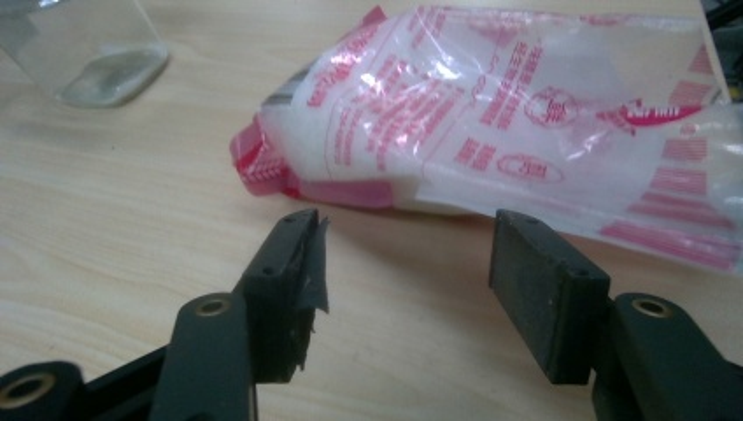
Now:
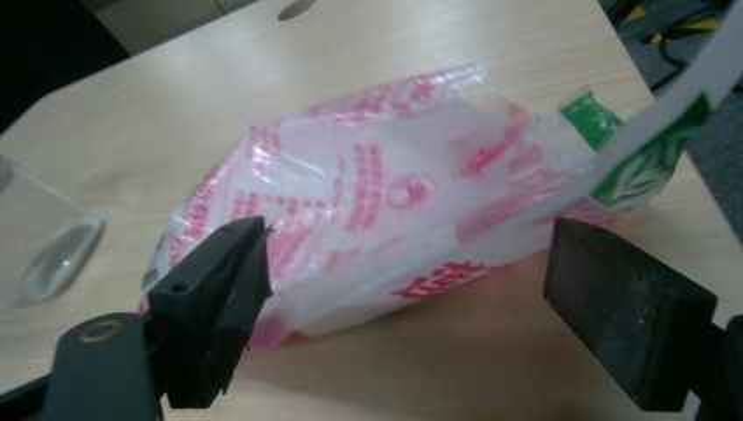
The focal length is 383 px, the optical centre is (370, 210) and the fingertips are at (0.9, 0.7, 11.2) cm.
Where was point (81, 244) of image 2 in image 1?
[147, 67]
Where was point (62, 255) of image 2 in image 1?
[126, 71]
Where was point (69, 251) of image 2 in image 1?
[134, 70]
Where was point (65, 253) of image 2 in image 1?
[130, 70]
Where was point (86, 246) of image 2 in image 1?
[152, 71]
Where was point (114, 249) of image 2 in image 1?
[182, 82]
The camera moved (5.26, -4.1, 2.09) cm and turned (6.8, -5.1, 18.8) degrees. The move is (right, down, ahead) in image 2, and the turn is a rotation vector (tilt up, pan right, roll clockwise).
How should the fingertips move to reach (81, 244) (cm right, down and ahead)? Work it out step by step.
Same point in image 1: (147, 67)
Lens distortion: small
With the camera's turn undone = (147, 67) rotated by (-6.8, 5.1, -18.8) degrees = (171, 189)
Shift in x = 171 - 81 = 90 px
Pixels from centre = 171 - 370 = -199 px
Depth = (focal length · move right - pixels from centre · move ahead) / shift = (383 · 5.26 - (-199) · 2.09) / 90 = (2014.58 - (-415.91)) / 90 = 2430.49 / 90 = 27.0 cm
Right of the camera ≈ -20.7 cm
Down from the camera ≈ 2.4 cm
Offset = (right, down, depth) - fingertips = (-20.7, 2.4, 27.0) - (0.9, 0.7, 11.2) = (-21.6, 1.7, 15.8) cm
If I closed now, would that point be between the fingertips? no
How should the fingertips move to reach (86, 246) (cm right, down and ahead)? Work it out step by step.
Same point in image 1: (152, 71)
Lens distortion: small
With the camera's turn undone = (152, 71) rotated by (-6.8, 5.1, -18.8) degrees = (176, 191)
Shift in x = 176 - 86 = 90 px
Pixels from centre = 176 - 370 = -194 px
Depth = (focal length · move right - pixels from centre · move ahead) / shift = (383 · 5.26 - (-194) · 2.09) / 90 = (2014.58 - (-405.46)) / 90 = 2420.04 / 90 = 26.9 cm
Right of the camera ≈ -20.2 cm
Down from the camera ≈ 2.6 cm
Offset = (right, down, depth) - fingertips = (-20.2, 2.6, 26.9) - (0.9, 0.7, 11.2) = (-21.1, 1.9, 15.7) cm
If I closed now, would that point be between the fingertips? no
